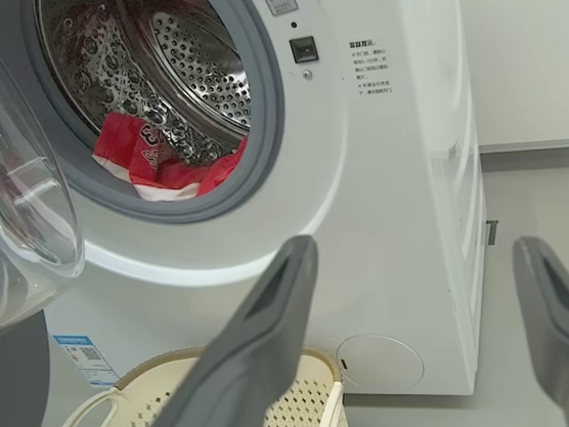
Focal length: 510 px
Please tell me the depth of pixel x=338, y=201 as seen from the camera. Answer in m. 0.486 meters
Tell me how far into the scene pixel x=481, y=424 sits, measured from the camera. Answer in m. 0.548 meters
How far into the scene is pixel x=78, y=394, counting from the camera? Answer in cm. 86.7 centimeters
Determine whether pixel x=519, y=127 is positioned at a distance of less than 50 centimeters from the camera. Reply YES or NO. NO
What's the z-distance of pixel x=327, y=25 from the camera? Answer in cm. 42.2 centimeters
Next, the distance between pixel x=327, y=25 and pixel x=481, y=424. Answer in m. 0.464 meters
